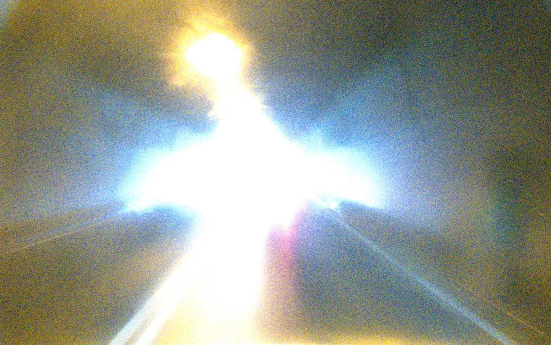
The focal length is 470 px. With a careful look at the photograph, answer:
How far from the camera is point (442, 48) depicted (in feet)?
33.5

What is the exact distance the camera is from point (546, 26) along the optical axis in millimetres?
6471

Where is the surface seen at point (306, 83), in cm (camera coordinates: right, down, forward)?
(139, -383, 2144)

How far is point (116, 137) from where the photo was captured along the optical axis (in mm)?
20389

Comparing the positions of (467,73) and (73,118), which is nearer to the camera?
(467,73)

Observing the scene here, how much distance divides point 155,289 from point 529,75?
20.1ft

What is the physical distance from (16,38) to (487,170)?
1080 centimetres

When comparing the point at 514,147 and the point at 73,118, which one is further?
the point at 73,118

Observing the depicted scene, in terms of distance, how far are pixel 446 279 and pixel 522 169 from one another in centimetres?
270

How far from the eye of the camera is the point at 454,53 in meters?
9.51

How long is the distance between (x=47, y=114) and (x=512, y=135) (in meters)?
12.2

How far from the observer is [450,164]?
10.5 metres

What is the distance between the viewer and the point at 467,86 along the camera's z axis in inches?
362

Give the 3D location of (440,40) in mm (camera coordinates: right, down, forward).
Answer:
(3489, -2651, 9966)

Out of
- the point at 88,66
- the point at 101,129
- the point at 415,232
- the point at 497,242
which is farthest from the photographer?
the point at 101,129

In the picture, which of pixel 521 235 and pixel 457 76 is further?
pixel 457 76

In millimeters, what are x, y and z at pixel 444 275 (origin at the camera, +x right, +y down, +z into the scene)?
(2501, 1442, 6997)

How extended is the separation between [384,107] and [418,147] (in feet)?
10.2

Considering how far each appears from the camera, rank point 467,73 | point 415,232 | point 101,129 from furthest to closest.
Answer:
point 101,129
point 415,232
point 467,73

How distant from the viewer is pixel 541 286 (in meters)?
6.05

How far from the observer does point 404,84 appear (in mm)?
12745

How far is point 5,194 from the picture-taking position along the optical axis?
1177 cm

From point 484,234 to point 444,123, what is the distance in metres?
3.05
